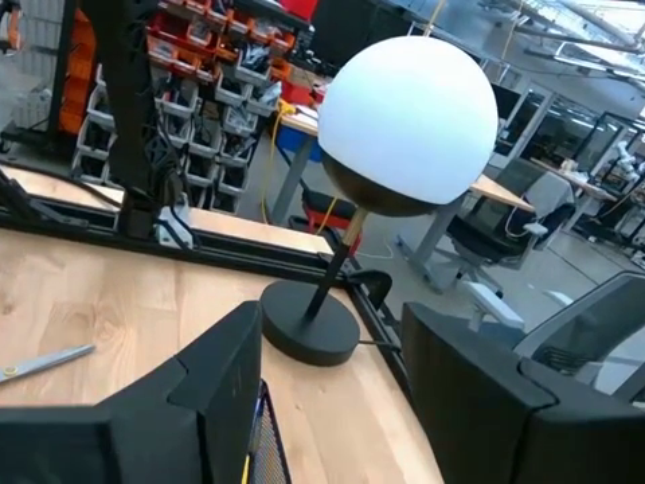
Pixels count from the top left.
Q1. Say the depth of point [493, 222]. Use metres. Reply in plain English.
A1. From the viewpoint of this photo, point [493, 222] is 3.26 metres away.

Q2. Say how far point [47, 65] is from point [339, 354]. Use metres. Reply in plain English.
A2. Measured point to point, point [47, 65] and point [339, 354] are 2.49 metres apart.

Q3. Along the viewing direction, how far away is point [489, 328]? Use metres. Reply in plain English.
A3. The camera sees point [489, 328] at a depth of 1.65 metres.

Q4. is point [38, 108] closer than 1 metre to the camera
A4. no

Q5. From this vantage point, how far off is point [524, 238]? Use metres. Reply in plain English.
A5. The depth of point [524, 238] is 3.12 metres.

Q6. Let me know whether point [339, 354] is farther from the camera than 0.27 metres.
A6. yes

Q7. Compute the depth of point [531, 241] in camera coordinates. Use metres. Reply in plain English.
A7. Point [531, 241] has a depth from the camera of 3.09 metres.

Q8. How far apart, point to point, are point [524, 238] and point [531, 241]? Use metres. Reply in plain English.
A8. The distance separating point [524, 238] and point [531, 241] is roughly 0.05 metres.

